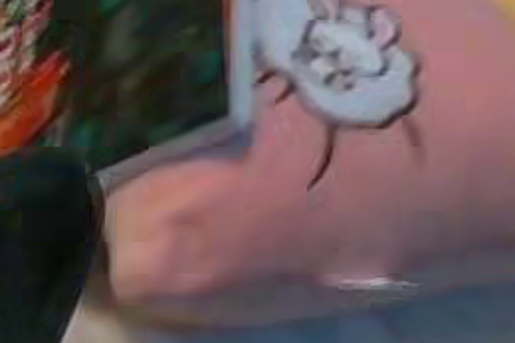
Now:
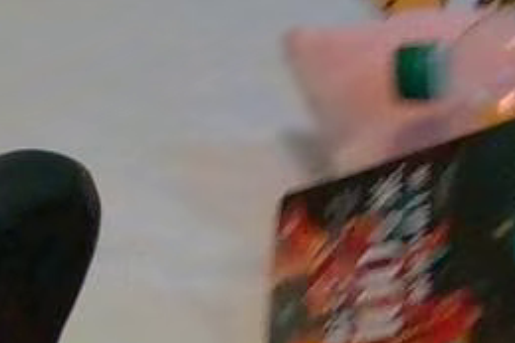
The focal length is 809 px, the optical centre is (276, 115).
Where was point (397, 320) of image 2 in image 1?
[7, 91]
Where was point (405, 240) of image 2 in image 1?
[20, 23]
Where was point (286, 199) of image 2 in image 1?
out of view
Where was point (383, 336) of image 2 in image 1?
out of view
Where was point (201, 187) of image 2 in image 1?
out of view
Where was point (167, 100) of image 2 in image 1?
out of view
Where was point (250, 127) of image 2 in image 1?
out of view
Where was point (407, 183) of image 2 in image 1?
out of view
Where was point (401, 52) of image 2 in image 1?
out of view
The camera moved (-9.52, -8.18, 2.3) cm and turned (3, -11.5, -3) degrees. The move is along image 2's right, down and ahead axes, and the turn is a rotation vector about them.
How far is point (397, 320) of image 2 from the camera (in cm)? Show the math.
In image 1: (7, 91)
Lens distortion: small
With the camera's turn undone = (7, 91) rotated by (-3, 11.5, 3) degrees = (179, 124)
Disparity in x = 179 - 397 = -218 px
Pixels from centre = 179 - 276 = -97 px
Depth = (focal length · move right - pixels from centre · move ahead) / disparity = (809 · (-9.52) - (-97) · 2.3) / (-218) = (-7701.68 - (-223.1)) / (-218) = -7478.58 / (-218) = 34.3 cm
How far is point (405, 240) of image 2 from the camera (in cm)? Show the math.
In image 1: (20, 23)
Lens distortion: small
With the camera's turn undone = (20, 23) rotated by (-3, 11.5, 3) degrees = (195, 60)
Disparity in x = 195 - 405 = -210 px
Pixels from centre = 195 - 276 = -81 px
Depth = (focal length · move right - pixels from centre · move ahead) / disparity = (809 · (-9.52) - (-81) · 2.3) / (-210) = (-7701.68 - (-186.3)) / (-210) = -7515.38 / (-210) = 35.8 cm
